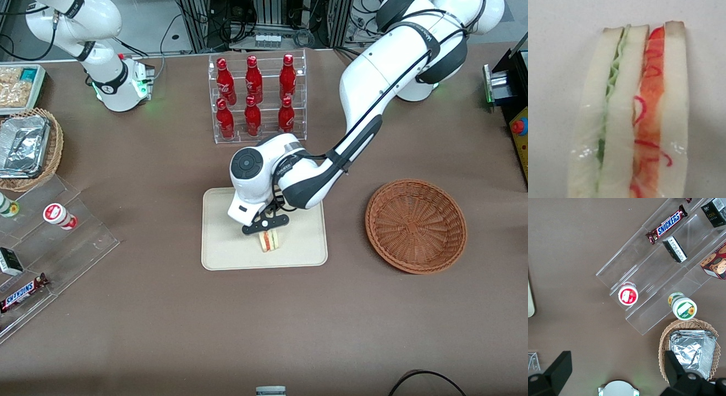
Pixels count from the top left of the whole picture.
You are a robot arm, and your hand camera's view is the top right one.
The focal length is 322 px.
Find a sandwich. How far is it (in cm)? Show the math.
Pixel: (630, 155)
Edge pixels: (569, 162), (686, 168)
Size in the image = sqrt((686 - 569)**2 + (168 - 162)**2) = 117 px
True size ~ 4.6 cm
Distance = focal length * true size / size in the image = 322 * 4.6 / 117 = 12.7 cm
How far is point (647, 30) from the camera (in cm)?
18.1
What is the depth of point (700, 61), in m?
0.192
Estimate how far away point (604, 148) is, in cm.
12.3
